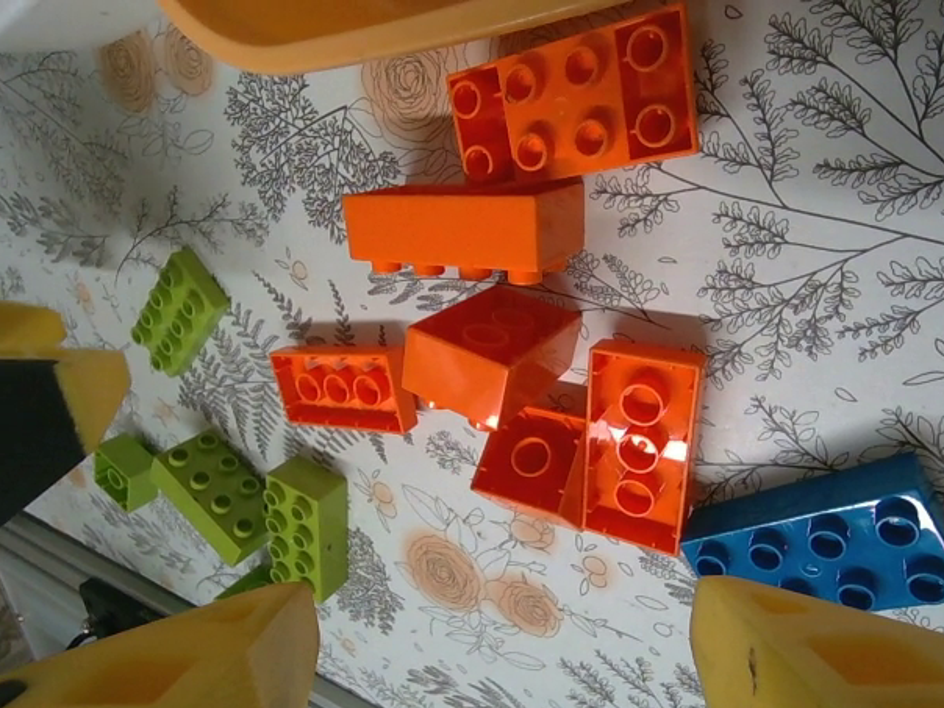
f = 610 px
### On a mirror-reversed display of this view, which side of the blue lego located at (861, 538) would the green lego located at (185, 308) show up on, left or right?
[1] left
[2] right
2

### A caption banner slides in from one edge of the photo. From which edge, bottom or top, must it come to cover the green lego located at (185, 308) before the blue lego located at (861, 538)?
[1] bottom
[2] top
2

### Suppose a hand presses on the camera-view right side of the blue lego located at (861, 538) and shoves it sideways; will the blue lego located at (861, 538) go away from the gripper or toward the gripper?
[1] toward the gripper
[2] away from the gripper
1

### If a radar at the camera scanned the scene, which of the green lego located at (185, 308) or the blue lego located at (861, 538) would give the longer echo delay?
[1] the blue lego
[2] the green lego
2

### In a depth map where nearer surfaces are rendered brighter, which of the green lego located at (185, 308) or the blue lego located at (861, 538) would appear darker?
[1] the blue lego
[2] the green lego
2

